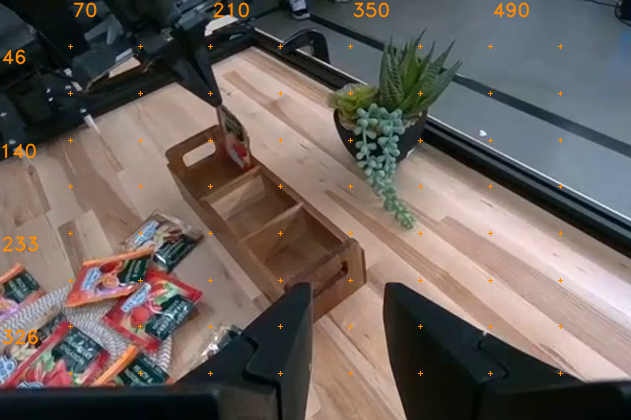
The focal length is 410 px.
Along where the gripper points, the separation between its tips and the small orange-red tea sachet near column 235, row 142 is 350 mm.
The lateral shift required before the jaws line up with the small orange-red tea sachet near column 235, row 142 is 98 mm to the left.
